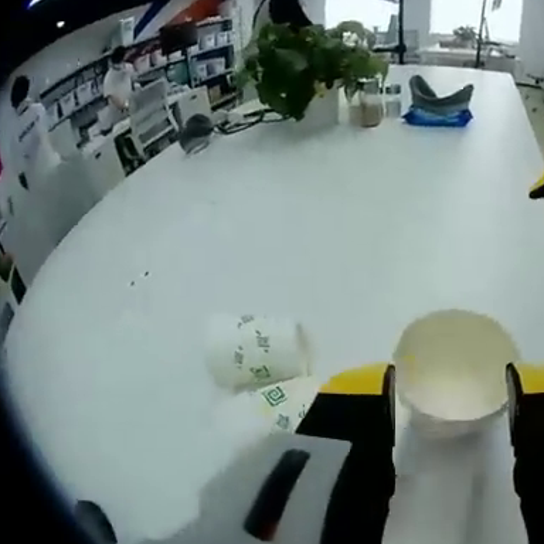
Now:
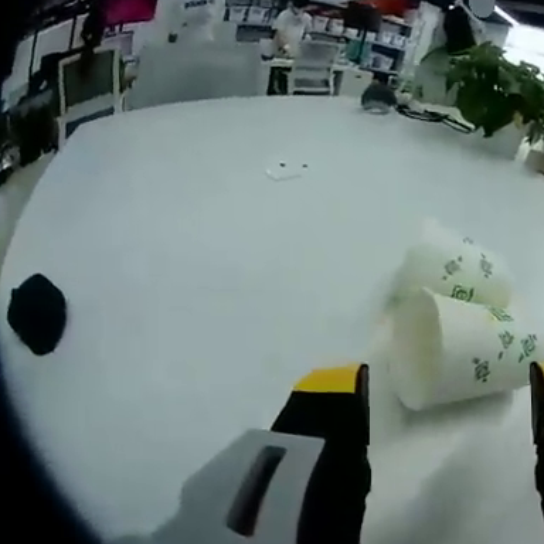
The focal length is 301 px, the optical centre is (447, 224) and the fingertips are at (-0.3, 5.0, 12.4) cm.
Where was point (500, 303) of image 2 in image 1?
[288, 372]
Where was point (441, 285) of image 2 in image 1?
[241, 373]
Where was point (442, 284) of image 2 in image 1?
[241, 372]
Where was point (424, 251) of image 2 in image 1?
[216, 350]
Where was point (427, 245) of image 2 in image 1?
[216, 344]
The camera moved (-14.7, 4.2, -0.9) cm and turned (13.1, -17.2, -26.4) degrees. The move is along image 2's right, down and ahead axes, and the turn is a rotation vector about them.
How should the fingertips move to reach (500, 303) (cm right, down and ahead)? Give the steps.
Match in image 1: (288, 372)
Lens distortion: too large to triangulate
Depth ≈ 21.9 cm
Right of the camera ≈ 4.1 cm
Down from the camera ≈ 6.0 cm
Offset = (right, down, depth) − fingertips = (4.1, 6.0, 21.9) − (-0.3, 5.0, 12.4) = (4.4, 1.0, 9.5) cm
Would closing now pinch that exact spot? no
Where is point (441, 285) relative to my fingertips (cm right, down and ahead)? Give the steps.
Match in image 1: (241, 373)
Lens distortion: too large to triangulate
Depth ≈ 20.8 cm
Right of the camera = (x − centre x) × depth / focal length = (441 − 447) × 20.8 / 301 = -0.4 cm
Down from the camera = (y − centre y) × depth / focal length = (285 − 224) × 20.8 / 301 = 4.2 cm
Offset = (right, down, depth) − fingertips = (-0.4, 4.2, 20.8) − (-0.3, 5.0, 12.4) = (-0.1, -0.8, 8.4) cm
Would closing now pinch that exact spot? no
